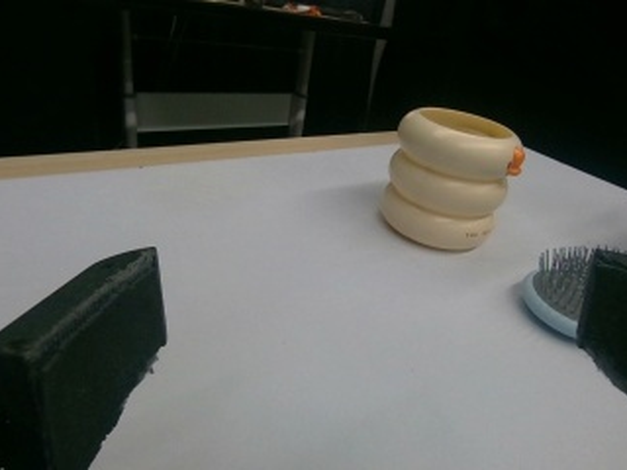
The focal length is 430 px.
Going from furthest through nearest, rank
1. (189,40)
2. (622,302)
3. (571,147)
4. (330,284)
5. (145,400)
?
(189,40) → (571,147) → (330,284) → (145,400) → (622,302)

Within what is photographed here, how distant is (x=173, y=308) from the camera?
0.255 metres

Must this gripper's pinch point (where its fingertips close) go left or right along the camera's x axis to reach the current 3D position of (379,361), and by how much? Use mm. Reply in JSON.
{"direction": "right", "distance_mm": 23}

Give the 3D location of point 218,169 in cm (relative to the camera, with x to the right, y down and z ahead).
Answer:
(-9.5, -6.6, 43.3)

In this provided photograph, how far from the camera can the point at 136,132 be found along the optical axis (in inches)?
62.79

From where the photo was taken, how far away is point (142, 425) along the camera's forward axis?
18.9cm

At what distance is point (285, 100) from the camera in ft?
6.267

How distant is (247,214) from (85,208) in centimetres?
12.4

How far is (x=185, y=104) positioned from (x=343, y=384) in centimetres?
165.3

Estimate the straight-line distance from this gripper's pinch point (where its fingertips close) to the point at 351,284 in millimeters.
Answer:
190

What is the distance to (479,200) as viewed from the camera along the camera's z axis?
1.081ft

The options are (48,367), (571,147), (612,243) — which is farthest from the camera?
(571,147)

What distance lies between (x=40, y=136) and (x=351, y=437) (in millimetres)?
1377

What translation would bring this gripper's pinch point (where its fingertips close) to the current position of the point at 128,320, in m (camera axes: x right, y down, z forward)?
(-0.046, 0.007, -0.039)

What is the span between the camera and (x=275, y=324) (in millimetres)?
256

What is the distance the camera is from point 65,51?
116.7cm

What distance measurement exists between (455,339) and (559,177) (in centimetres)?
44.9

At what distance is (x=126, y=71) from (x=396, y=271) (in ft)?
4.719

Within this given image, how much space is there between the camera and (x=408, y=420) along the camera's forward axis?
0.211 meters

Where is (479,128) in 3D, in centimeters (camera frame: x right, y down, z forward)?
(14.7, -9.4, 36.9)

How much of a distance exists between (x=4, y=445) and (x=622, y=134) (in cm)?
138.8

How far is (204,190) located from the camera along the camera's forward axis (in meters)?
0.388

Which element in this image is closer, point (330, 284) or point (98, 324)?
point (98, 324)

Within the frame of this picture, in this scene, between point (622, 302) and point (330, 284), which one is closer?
point (622, 302)

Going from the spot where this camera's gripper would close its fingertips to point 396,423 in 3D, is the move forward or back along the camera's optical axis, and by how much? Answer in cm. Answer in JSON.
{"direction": "forward", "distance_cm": 9.5}

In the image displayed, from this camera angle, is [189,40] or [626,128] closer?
[626,128]

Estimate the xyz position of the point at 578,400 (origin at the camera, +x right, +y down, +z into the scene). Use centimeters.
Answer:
(15.5, 9.7, 23.9)
